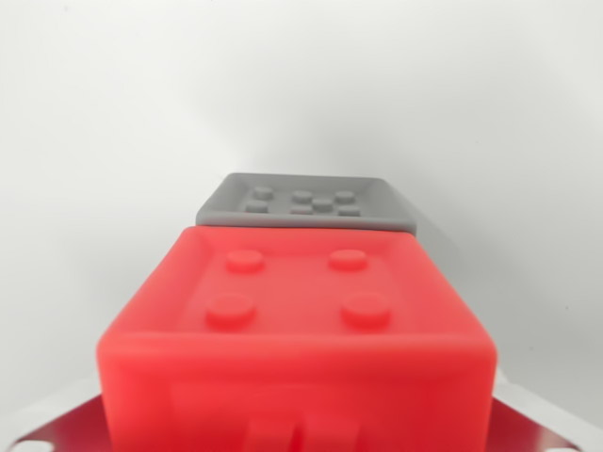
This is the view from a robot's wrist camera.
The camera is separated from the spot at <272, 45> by 15cm.
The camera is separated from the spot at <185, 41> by 15cm.
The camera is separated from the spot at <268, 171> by 16cm.
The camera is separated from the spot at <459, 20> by 15cm.
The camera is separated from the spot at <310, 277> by 9cm.
